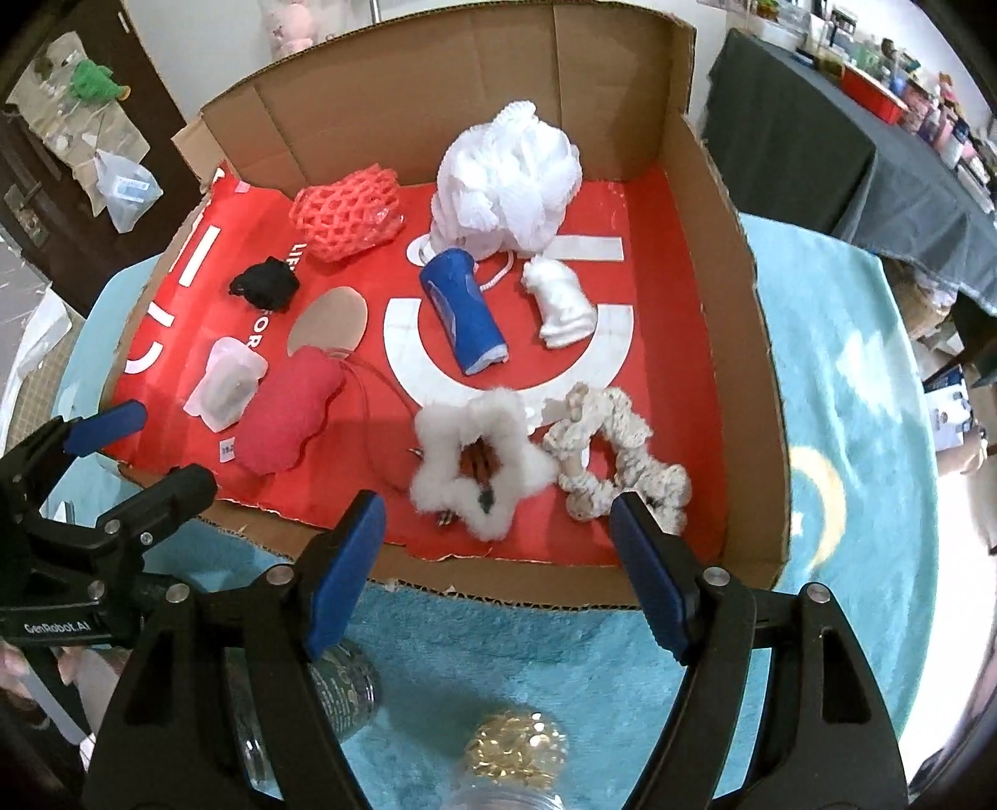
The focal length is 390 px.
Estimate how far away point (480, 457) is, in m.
0.163
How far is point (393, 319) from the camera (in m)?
0.210
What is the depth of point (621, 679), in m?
0.127
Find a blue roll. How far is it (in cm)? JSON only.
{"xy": [448, 282], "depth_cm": 19.5}
